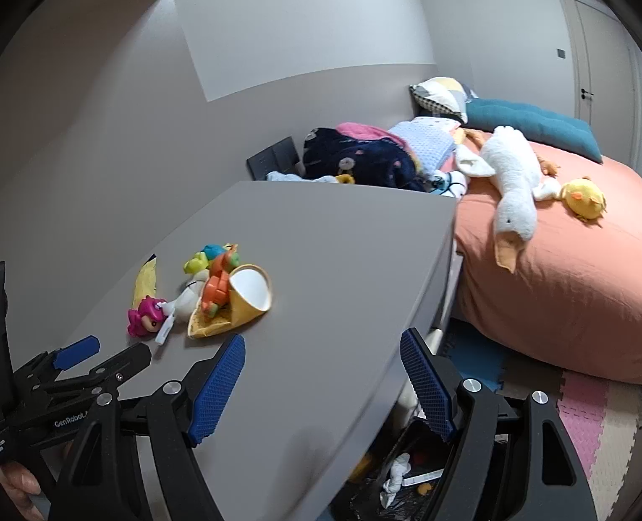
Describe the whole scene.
Two black gripper jaws with blue ribbed pads reach in over a grey table holding a small pile of colorful toys and a yellow cone-shaped item, with folded clothes and fabric piled past the far edge. To the right is a bed with an orange-pink cover, a teal bolster, a white goose-like plush and a yellow chick plush. Colored foam mats cover part of the floor, and there's an open dark bin or bag with odds and ends below the table.
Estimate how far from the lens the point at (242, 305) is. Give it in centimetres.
22.3 cm.
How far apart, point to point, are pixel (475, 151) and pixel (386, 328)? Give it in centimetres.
131.3 cm.
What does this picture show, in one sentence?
A bedroom seen from a gripper camera, with small toys on a grey table and a bed with plush toys behind it.
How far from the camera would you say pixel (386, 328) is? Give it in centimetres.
20.7 cm.
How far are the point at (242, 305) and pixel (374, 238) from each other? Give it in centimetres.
16.8 cm.
